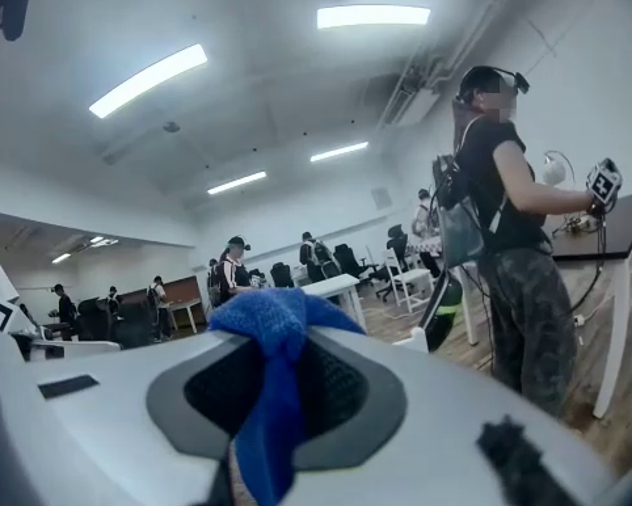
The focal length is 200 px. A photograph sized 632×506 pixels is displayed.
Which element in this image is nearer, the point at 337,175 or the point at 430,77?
the point at 430,77

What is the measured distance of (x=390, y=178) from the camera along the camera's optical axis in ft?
17.096

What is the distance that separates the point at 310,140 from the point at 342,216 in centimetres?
210.8

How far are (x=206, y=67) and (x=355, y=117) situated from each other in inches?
117.73

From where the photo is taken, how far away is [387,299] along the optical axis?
10.832ft

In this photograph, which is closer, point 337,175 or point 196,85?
point 196,85

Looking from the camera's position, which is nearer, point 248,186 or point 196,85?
point 196,85

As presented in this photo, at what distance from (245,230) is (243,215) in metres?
0.397

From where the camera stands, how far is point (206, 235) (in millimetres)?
4758

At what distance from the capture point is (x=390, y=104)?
2729 millimetres

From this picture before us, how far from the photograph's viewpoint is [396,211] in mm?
5207

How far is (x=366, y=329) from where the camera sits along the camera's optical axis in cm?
249.0

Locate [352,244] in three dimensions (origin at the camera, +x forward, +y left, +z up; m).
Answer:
(5.164, -0.941, 0.212)

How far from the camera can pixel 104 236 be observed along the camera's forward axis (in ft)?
6.444

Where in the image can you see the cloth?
[273,392]

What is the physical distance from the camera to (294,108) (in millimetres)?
2806

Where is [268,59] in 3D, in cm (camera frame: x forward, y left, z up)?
(181.3, 54.1, 253.4)

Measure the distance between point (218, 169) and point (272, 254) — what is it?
8.228ft
